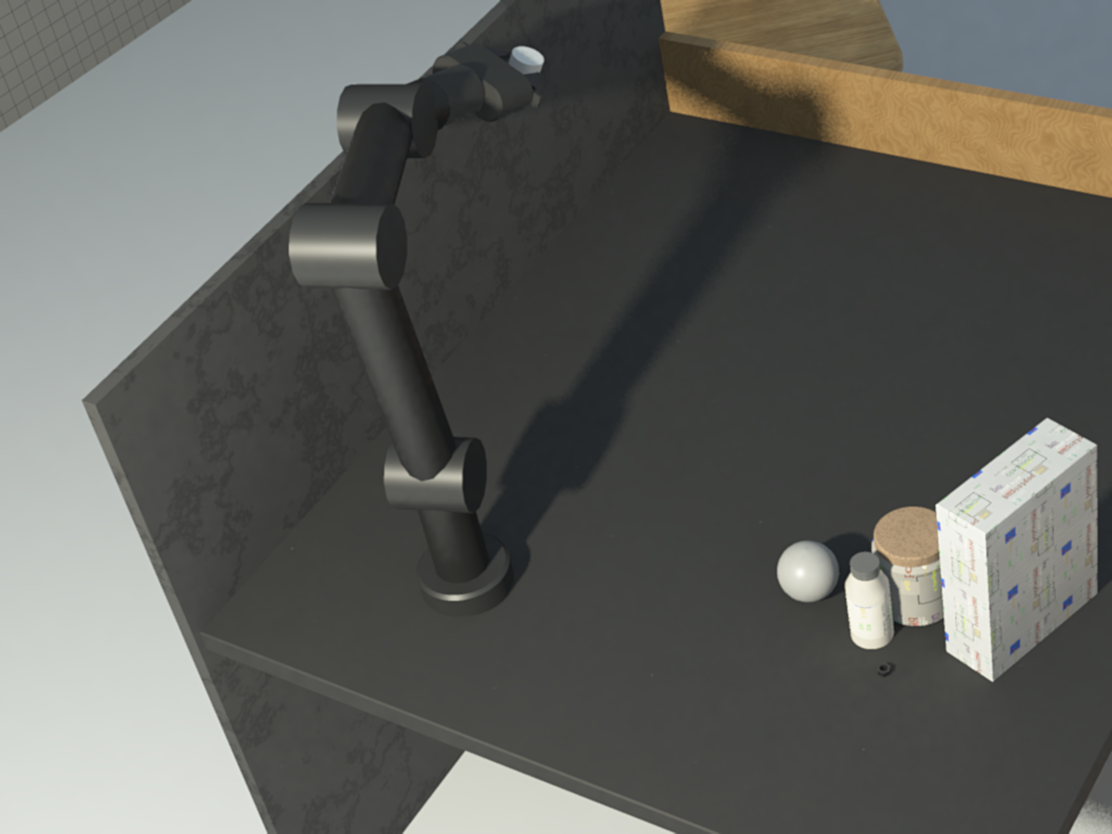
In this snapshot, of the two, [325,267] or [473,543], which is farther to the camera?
[473,543]

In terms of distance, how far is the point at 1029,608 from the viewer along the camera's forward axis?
2.15 metres

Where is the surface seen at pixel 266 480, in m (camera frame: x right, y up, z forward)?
(-0.341, -0.075, 2.455)

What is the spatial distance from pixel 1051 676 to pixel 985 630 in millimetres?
99

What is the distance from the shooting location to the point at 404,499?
89.20 inches

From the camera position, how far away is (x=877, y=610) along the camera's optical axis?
2187mm

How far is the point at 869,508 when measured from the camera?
2.38 m

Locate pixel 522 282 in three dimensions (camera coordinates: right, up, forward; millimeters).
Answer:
(-46, 182, 2813)

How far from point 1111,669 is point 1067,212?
78.4 cm

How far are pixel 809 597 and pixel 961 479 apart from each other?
10.32 inches

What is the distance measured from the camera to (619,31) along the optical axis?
113.50 inches

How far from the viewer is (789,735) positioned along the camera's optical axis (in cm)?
215.7

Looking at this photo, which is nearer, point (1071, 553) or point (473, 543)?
point (1071, 553)

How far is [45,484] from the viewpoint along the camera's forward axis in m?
3.62

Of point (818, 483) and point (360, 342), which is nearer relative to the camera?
point (360, 342)

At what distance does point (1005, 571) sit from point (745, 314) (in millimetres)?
696

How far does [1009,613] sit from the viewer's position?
2122 mm
